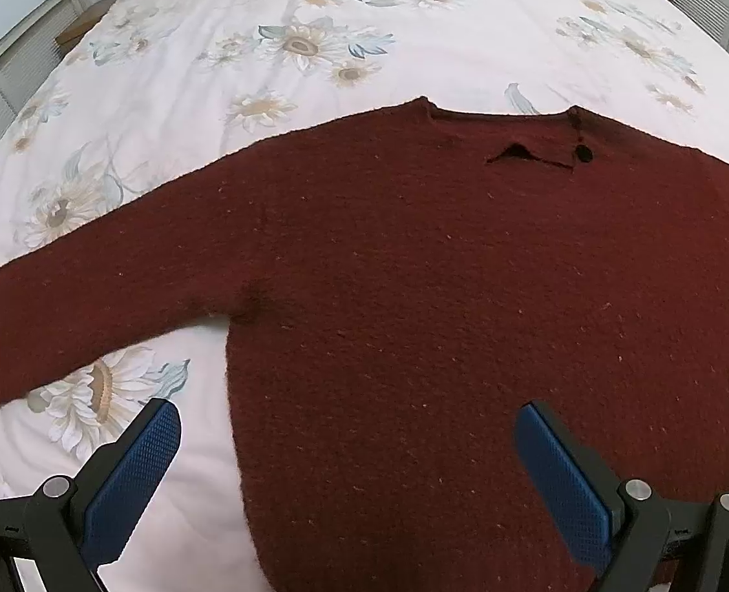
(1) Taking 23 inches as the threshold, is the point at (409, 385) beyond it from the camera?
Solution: Nope
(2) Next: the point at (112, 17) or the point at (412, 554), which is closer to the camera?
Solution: The point at (412, 554)
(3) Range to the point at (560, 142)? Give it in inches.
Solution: 13.5 inches
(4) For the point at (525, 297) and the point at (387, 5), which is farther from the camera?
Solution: The point at (387, 5)
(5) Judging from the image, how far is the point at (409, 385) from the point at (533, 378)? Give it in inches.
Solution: 3.4 inches
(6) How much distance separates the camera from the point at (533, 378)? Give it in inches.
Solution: 9.8 inches
